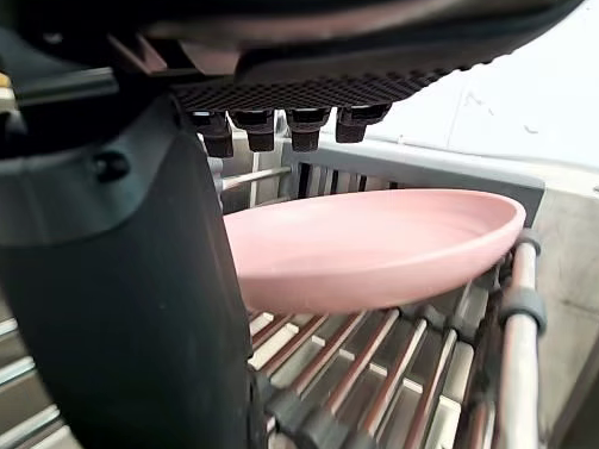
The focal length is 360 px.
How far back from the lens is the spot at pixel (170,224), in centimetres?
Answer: About 5.3 centimetres from the camera.
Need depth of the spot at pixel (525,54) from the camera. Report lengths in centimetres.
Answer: About 36.9 centimetres from the camera.
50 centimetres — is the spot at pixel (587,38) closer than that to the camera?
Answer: Yep.
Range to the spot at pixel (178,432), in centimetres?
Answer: I'd say 6.1 centimetres.
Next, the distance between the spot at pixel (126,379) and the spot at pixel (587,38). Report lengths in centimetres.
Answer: Around 46.4 centimetres.
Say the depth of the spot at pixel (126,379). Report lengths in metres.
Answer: Roughly 0.054 metres.
